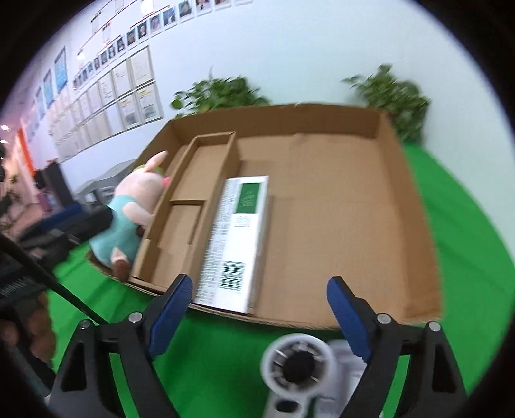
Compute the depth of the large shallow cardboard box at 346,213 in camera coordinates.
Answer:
25.9 centimeters
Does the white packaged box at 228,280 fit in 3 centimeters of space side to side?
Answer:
nope
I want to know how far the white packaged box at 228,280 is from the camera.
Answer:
21.0 centimeters
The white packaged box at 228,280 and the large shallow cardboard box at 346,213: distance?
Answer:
17.9 centimeters
